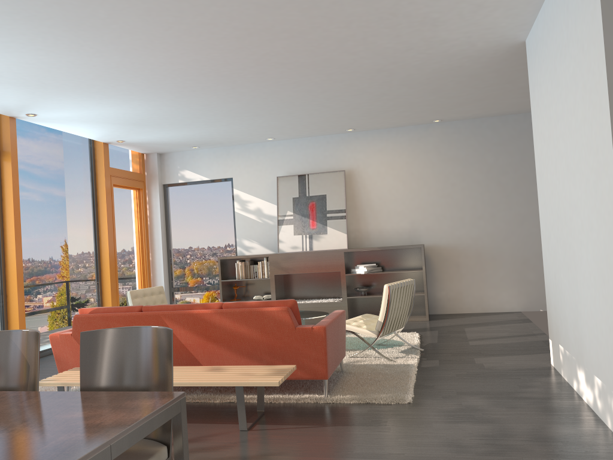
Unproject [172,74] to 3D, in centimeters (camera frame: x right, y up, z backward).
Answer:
(-139, 157, -552)

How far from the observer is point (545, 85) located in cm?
451

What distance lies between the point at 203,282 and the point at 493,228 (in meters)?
5.17

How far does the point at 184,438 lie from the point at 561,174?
3.42 meters

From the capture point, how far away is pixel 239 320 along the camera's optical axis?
4.41 meters

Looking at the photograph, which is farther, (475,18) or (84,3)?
(475,18)

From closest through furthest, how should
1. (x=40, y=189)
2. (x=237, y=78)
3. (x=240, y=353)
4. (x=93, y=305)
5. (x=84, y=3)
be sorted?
(x=84, y=3) < (x=240, y=353) < (x=237, y=78) < (x=40, y=189) < (x=93, y=305)

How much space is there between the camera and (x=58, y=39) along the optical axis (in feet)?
14.6

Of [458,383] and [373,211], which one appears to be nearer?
[458,383]

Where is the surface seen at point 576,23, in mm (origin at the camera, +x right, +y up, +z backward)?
(1773, 1322, -3482)

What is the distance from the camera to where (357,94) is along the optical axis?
6757 millimetres

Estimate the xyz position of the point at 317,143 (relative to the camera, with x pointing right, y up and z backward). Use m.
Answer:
(0.19, 1.43, -9.25)

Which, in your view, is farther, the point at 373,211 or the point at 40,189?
the point at 373,211

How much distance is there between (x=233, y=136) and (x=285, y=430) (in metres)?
5.96

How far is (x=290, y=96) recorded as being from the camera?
260 inches

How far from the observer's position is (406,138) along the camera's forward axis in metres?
8.89

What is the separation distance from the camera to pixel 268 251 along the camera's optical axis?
9425 millimetres

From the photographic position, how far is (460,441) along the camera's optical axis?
336 centimetres

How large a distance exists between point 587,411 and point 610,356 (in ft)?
2.30

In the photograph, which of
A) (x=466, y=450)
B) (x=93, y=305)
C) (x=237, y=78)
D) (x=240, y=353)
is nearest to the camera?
(x=466, y=450)

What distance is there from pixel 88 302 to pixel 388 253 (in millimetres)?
4827

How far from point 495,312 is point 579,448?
5.51 m

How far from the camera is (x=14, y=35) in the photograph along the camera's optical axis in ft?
14.1
